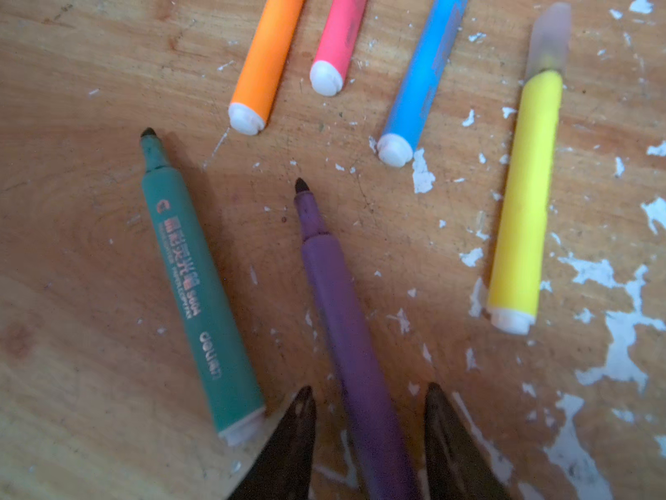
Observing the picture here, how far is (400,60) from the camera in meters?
0.13

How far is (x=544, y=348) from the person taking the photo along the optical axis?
9.5 centimetres

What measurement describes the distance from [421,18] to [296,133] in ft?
0.28

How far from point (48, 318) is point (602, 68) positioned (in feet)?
0.86

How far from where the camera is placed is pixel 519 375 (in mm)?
95

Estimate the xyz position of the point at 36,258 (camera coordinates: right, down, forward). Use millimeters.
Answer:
(-124, 3, 134)

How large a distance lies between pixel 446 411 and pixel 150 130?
0.520 feet

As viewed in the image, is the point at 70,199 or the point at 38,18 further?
the point at 38,18

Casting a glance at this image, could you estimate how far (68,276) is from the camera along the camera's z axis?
0.13m

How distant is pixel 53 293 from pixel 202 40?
0.13 metres

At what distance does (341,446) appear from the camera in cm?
9.9

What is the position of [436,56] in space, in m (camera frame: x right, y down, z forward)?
(0.045, -0.077, 0.113)

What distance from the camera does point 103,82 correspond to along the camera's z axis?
0.499 ft

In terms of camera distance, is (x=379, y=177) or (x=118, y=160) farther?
(x=118, y=160)

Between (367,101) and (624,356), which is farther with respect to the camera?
(367,101)

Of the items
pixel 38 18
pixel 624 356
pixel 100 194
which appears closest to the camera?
pixel 624 356

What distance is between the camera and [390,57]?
132 millimetres

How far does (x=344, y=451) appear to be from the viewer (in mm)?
99

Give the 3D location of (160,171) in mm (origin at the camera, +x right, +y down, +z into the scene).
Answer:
(-69, -30, 121)

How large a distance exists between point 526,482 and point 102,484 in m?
0.14

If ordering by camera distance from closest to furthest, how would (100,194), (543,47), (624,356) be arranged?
1. (624,356)
2. (543,47)
3. (100,194)

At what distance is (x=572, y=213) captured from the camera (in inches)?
4.07
